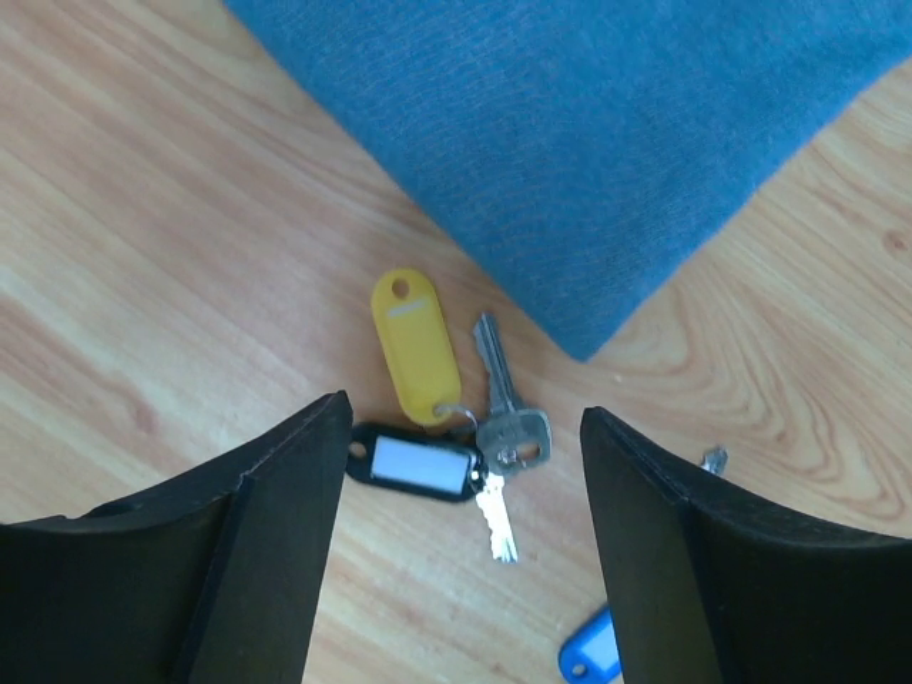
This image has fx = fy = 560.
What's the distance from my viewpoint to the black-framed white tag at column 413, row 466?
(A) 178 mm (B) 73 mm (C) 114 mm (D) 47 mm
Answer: (A) 178 mm
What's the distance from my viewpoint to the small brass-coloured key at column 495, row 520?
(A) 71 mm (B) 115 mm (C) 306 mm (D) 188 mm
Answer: (D) 188 mm
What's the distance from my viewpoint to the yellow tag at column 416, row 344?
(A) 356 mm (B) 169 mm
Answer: (B) 169 mm
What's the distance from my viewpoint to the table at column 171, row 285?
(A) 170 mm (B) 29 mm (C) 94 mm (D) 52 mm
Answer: (A) 170 mm
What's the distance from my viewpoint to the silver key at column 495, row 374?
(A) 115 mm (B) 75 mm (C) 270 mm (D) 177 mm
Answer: (D) 177 mm
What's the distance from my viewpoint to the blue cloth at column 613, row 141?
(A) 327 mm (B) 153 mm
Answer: (B) 153 mm
